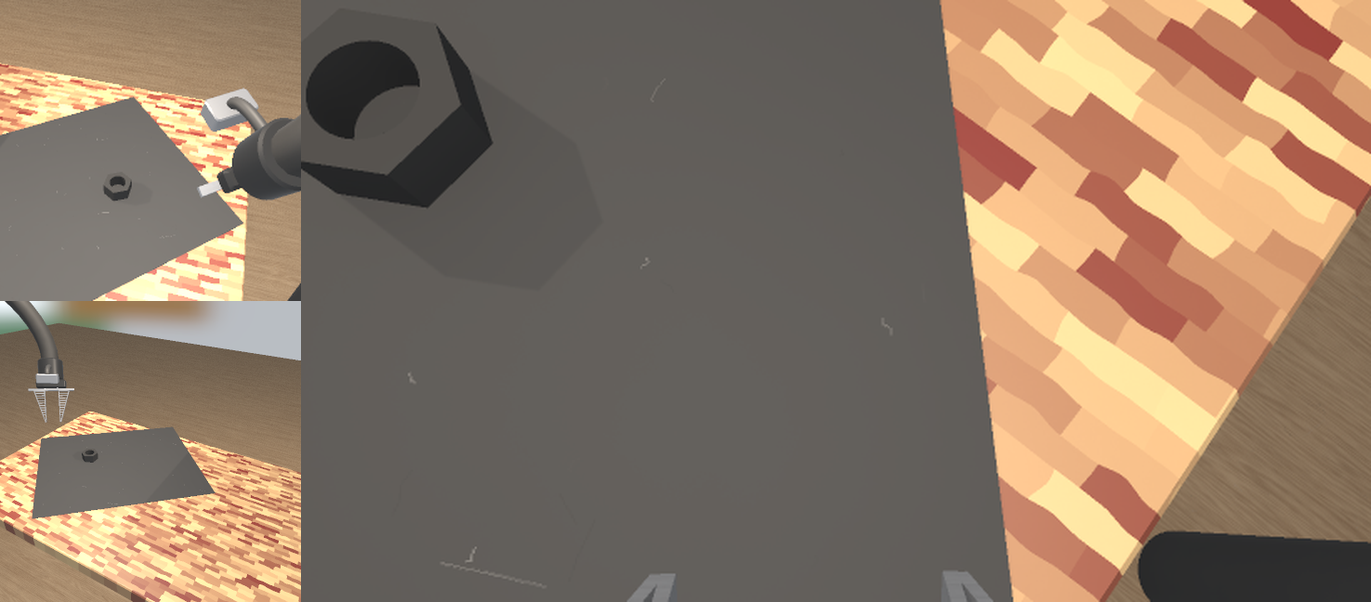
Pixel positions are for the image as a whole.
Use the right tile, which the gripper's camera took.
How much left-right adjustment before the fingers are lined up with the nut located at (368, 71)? 4.2 inches to the left.
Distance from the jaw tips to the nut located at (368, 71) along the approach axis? 4.1 inches.
